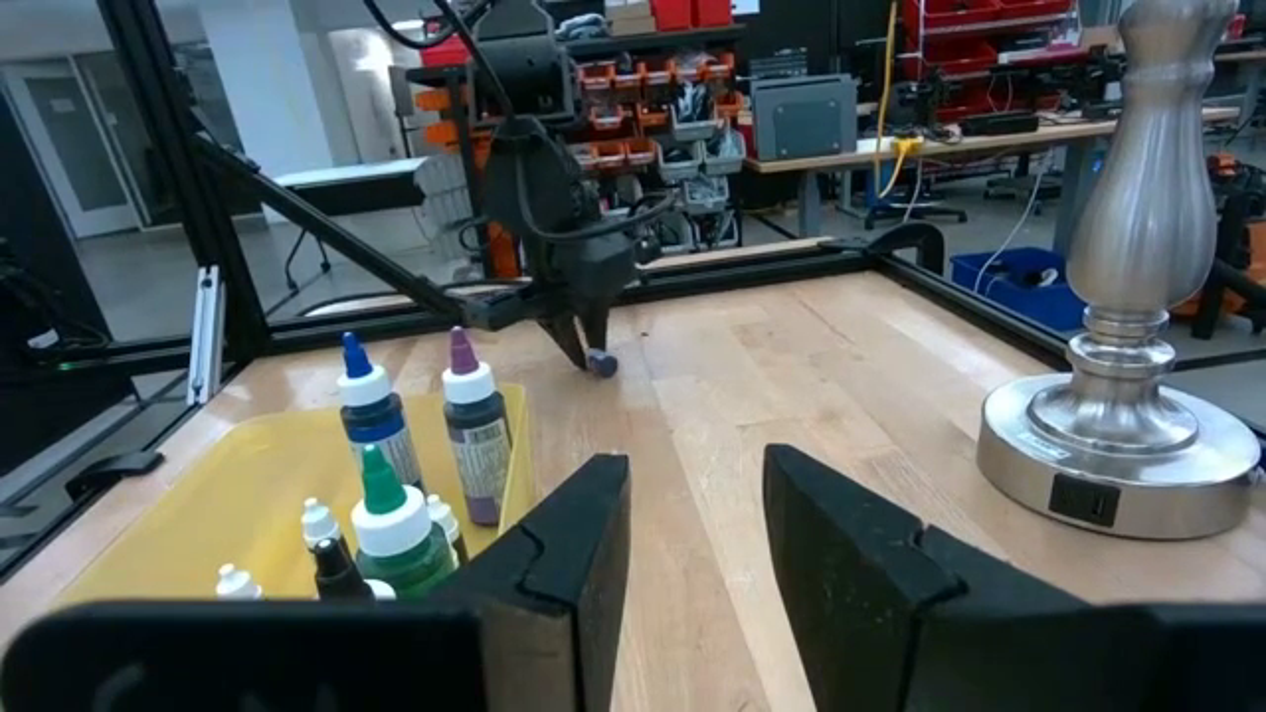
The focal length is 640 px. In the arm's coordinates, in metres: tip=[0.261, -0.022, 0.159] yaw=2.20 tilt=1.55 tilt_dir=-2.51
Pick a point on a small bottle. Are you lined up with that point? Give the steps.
Small bottle: pixel (471, 398)
Spot straight below the gripper: below the picture
Error right in the picture ≈ -0.112 m
Error up in the picture ≈ 0.222 m
Picture right, in the arm's axes = (cos(yaw), sin(yaw)) = (cos(2.20), sin(2.20)) = (-0.589, 0.808)
Picture up, in the arm's axes = (-sin(yaw), cos(yaw)) = (-0.808, -0.589)
Move = error right · picture right + error up · picture up = -0.112 · (-0.589, 0.808) + 0.222 · (-0.808, -0.589) = (-0.113, -0.221) m
New position = tip + move = (0.261, -0.022) + (-0.113, -0.221) = (0.148, -0.243) m
Distance to move = √((-0.113)² + (-0.221)²) = 0.248 m
Lined up (within 0.02 m)? 0.248 ≥ 0.02, so no
